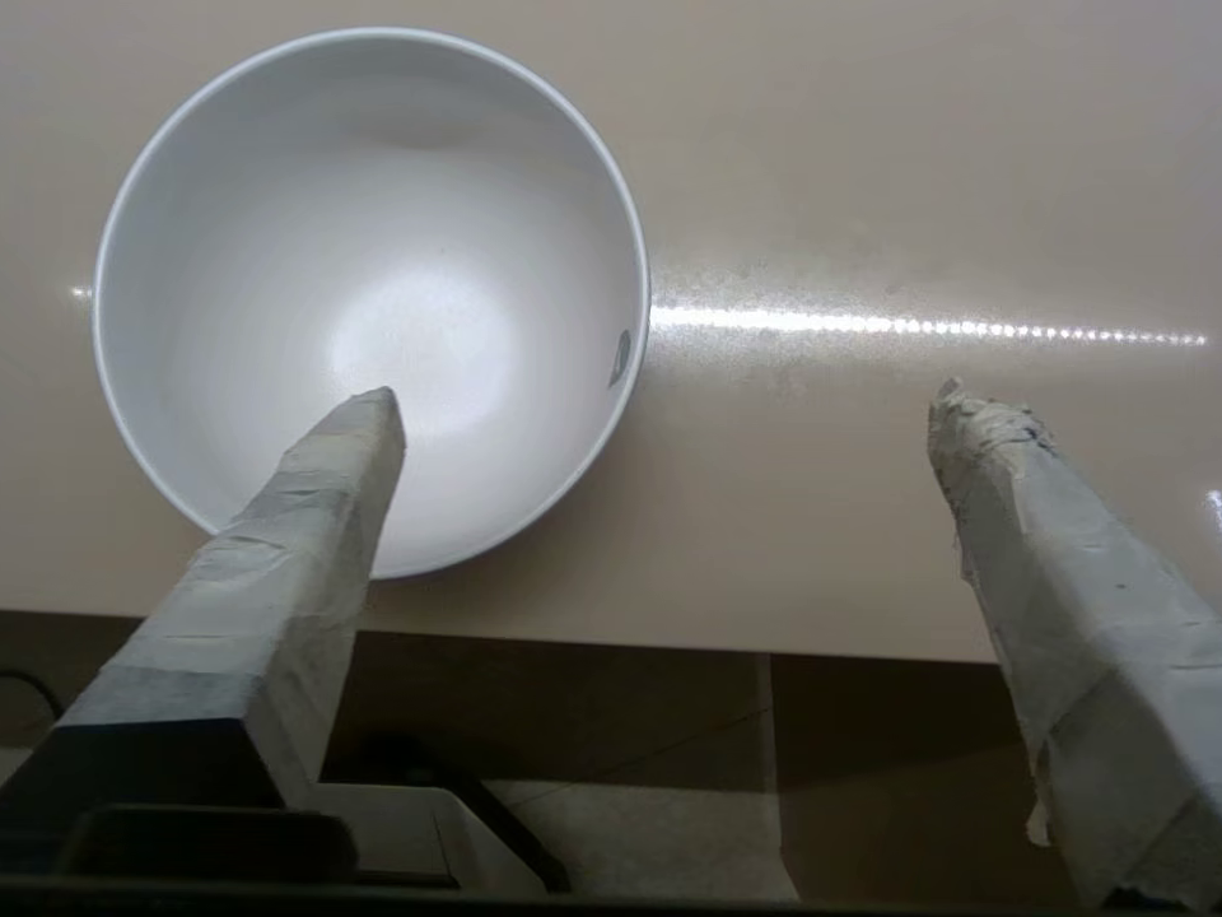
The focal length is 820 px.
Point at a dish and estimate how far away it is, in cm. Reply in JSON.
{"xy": [362, 254], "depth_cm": 20.9}
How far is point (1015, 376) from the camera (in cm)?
22.7
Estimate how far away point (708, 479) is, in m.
0.23
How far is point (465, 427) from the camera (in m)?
0.21
